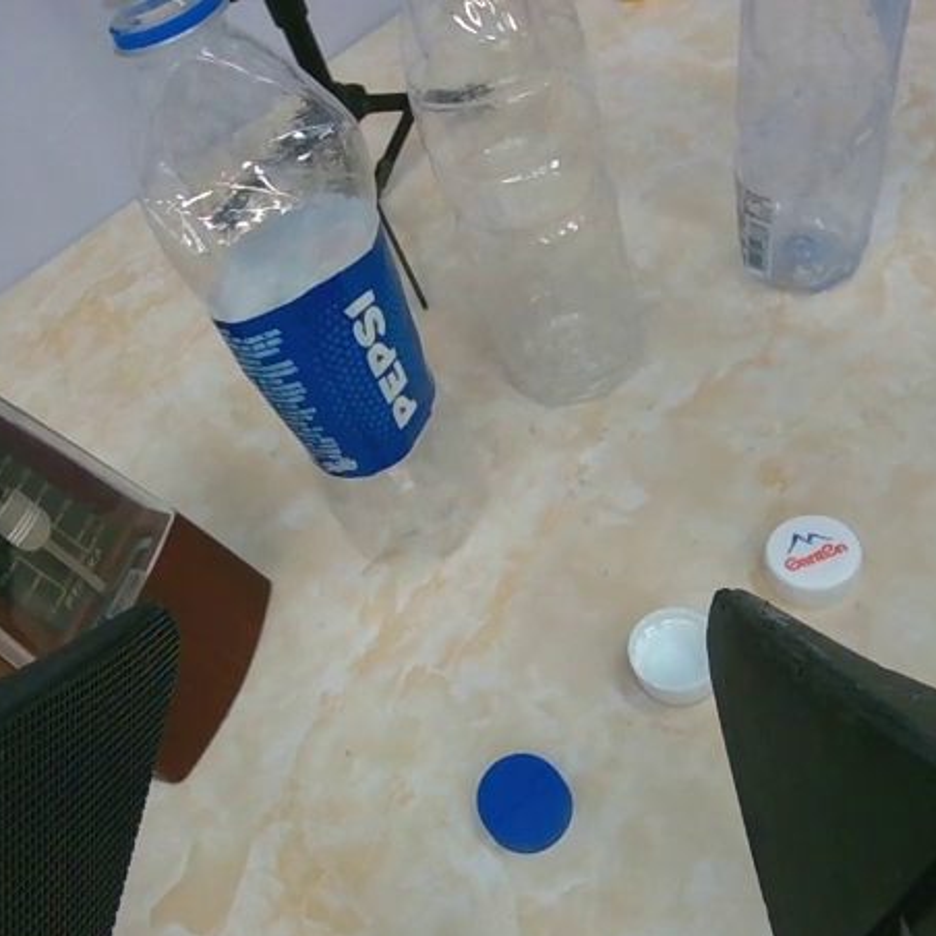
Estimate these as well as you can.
**Question:** In a swap of the white cap at (x=810, y=547) and the blue cap at (x=522, y=787), is the blue cap at (x=522, y=787)'s trip across the image toward the left or right?
**Answer:** Right.

**Question:** If I'm looking into the lens and want the blue cap at (x=522, y=787) moved next to the white cap at (x=810, y=547), do I move it to my left or right?
**Answer:** Left.

**Question:** Suppose the picture is drawn on a screen starting at its bottom row. Which shows up first, the blue cap at (x=522, y=787) or the white cap at (x=810, y=547)?
**Answer:** The blue cap.

